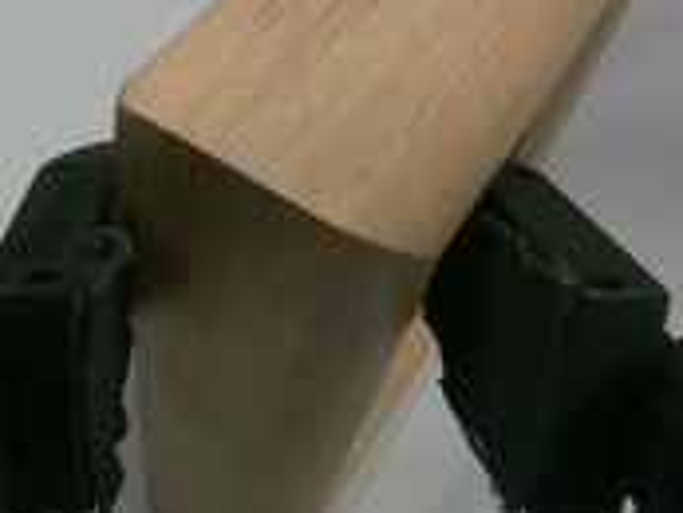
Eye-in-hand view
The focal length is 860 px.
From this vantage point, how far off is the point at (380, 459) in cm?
18.4 centimetres
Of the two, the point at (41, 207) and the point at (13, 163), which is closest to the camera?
The point at (41, 207)
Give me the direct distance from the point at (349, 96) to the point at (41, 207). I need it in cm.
3.4 centimetres
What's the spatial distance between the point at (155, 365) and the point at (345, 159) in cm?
4.7 centimetres
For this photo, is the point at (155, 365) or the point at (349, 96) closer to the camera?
The point at (349, 96)
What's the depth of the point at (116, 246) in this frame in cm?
8.1 centimetres
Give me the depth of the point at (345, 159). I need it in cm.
6.8 centimetres
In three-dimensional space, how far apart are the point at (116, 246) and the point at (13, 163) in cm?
15.5 centimetres
